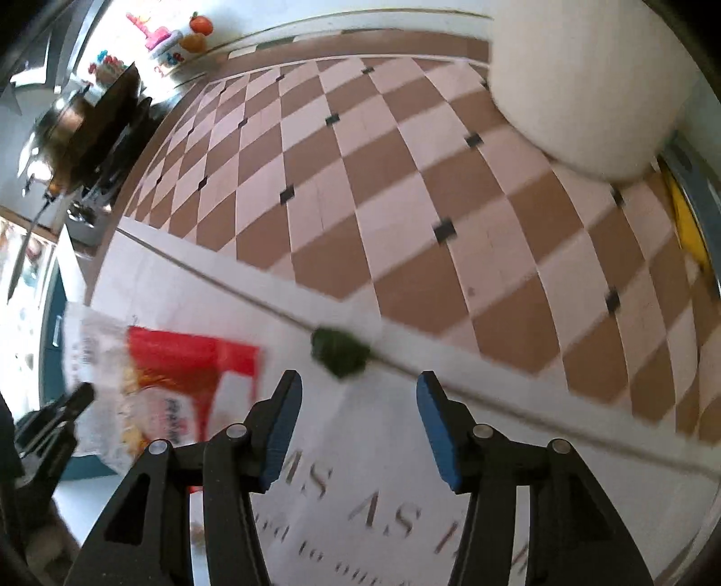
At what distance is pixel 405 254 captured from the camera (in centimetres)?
15.7

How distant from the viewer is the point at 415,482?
128mm

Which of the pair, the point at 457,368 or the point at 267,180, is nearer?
the point at 457,368

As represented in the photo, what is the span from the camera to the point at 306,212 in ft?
0.594

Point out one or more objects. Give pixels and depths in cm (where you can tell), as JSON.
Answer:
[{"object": "checkered brown-and-pink cloth", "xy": [383, 203], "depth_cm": 16.7}, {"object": "small dark green scrap", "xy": [340, 352], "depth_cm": 14.8}, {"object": "white rounded container", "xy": [586, 90]}]

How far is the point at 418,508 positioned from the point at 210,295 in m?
0.202

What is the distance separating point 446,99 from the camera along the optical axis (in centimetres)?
17.2

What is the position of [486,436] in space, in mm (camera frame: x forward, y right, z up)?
(72, 38, -40)

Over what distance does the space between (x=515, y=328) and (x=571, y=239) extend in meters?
0.070

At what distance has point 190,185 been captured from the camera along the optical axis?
23.3cm

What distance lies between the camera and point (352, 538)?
0.127 meters

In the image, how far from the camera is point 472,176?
0.509ft

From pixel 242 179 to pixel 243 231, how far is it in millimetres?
57

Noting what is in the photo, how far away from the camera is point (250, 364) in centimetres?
16.8

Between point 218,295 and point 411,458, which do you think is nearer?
point 411,458

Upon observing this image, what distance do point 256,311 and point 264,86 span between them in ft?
0.903

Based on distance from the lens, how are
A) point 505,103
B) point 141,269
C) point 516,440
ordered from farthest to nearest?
point 141,269
point 505,103
point 516,440

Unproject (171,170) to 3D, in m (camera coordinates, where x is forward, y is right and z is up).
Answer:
(0.257, -0.234, 0.166)
